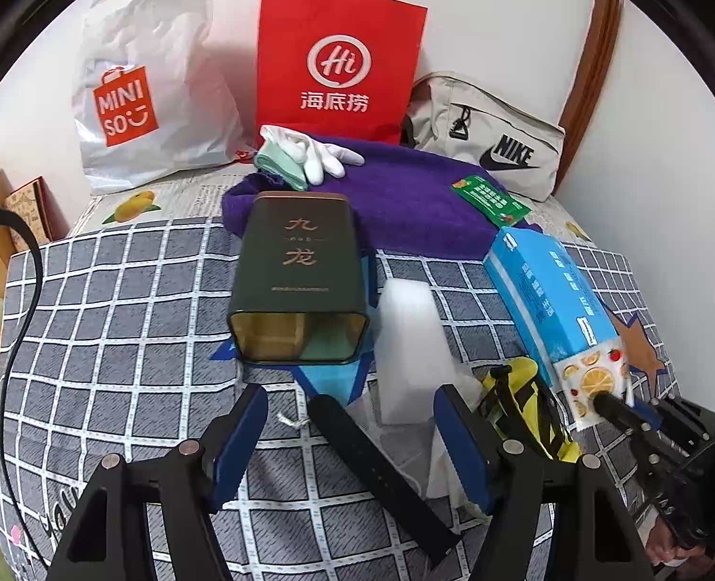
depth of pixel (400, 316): 17 centimetres.
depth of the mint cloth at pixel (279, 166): 30 centimetres.
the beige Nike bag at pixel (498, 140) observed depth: 41 centimetres.
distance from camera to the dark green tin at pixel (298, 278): 16 centimetres.
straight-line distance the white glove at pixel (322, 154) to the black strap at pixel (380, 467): 36 centimetres.
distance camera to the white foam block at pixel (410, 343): 15 centimetres.
